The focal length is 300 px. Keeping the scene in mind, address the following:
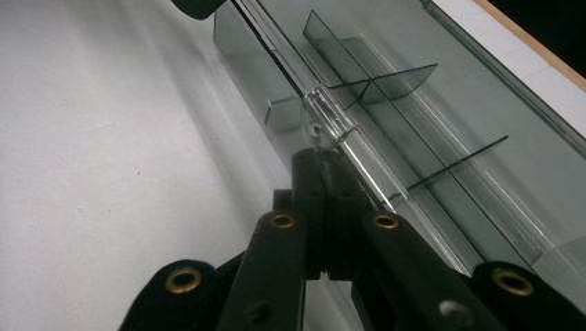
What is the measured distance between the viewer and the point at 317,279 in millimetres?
80

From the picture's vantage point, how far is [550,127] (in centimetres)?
14.7

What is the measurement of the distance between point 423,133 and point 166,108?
0.485ft

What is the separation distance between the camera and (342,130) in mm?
85

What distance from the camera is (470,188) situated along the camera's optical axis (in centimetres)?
17.0

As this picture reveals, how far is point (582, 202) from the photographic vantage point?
14.5 cm

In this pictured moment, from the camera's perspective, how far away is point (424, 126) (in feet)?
0.621

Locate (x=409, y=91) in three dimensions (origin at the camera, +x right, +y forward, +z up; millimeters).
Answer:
(77, 197, 48)

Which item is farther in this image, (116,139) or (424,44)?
(424,44)

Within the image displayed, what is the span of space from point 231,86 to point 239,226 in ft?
0.266

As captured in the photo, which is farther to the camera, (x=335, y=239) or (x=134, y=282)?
(x=134, y=282)

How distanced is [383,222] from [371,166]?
1.8cm

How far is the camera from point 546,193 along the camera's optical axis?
0.157m

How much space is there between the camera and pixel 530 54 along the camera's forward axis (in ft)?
0.989

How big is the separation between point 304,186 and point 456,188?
0.123 metres

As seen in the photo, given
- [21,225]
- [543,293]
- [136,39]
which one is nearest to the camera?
[543,293]

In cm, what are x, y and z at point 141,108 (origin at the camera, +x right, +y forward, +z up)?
(-7.1, 14.1, 2.7)
